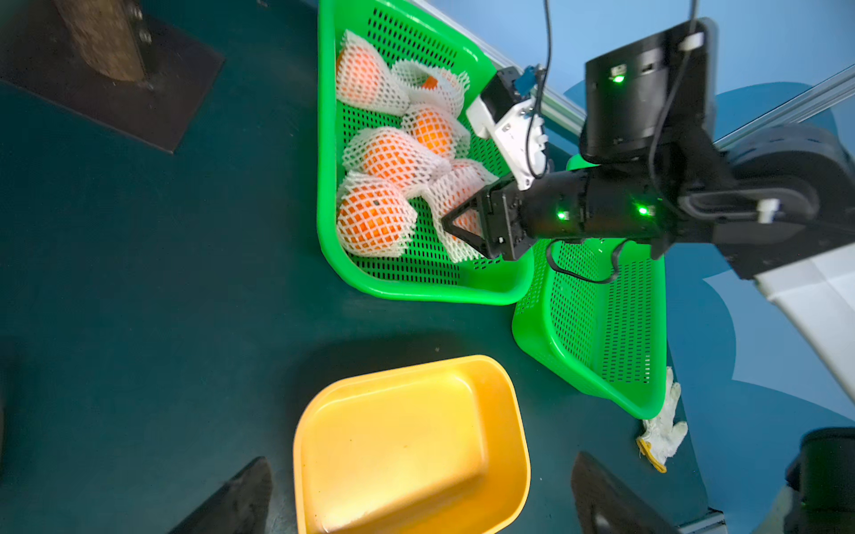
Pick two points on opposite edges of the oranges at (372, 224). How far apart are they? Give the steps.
Actual size: about 8.1 cm
Endpoints: (363, 256), (386, 180)
Apparent size = sqrt((386 - 363)^2 + (256 - 180)^2) = 79 px
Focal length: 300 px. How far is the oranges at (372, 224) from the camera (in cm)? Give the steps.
Distance from the camera = focal length * actual size / apparent size = 300 * 8.1 / 79 = 30.8 cm
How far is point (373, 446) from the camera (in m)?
0.317
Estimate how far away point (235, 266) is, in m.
0.301
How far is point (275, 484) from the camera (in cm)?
27.3
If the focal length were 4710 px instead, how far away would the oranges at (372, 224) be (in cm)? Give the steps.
Distance from the camera = focal length * actual size / apparent size = 4710 * 8.1 / 79 = 482.9 cm
